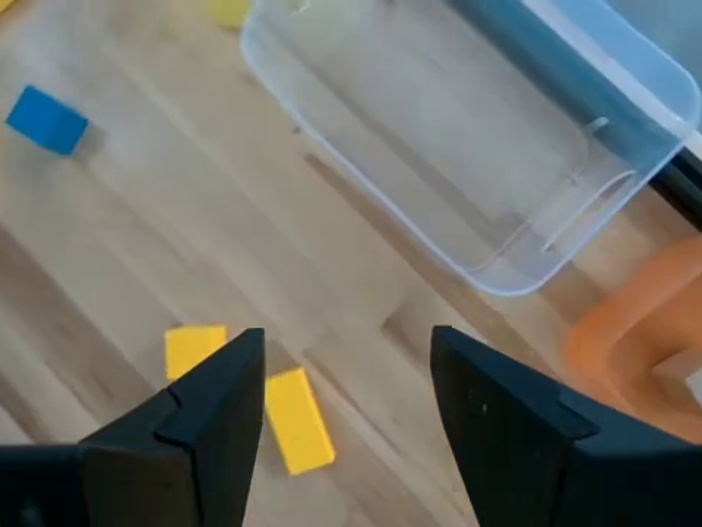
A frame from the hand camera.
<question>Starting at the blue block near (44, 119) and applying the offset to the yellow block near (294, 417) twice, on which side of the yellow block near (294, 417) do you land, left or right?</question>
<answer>right</answer>
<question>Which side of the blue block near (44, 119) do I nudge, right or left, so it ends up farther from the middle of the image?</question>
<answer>right</answer>
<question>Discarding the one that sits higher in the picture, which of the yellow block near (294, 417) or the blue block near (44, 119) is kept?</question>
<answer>the yellow block</answer>
